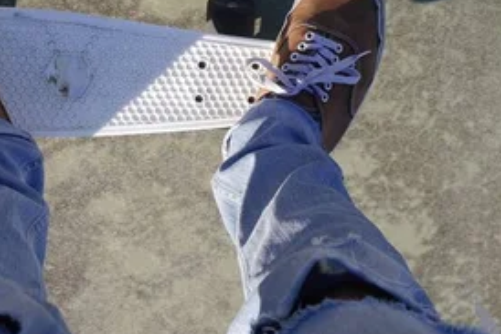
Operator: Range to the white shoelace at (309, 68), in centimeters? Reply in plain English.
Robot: The camera is separated from the white shoelace at (309, 68) by 88.5 cm.
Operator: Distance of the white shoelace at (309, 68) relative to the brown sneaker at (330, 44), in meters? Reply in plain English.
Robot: The brown sneaker at (330, 44) and the white shoelace at (309, 68) sit about 0.035 m from each other.
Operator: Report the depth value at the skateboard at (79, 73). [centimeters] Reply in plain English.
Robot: The range from the camera to the skateboard at (79, 73) is 91.5 cm.
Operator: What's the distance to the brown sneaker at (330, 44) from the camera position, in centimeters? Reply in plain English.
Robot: The distance between the lens and the brown sneaker at (330, 44) is 88.4 cm.
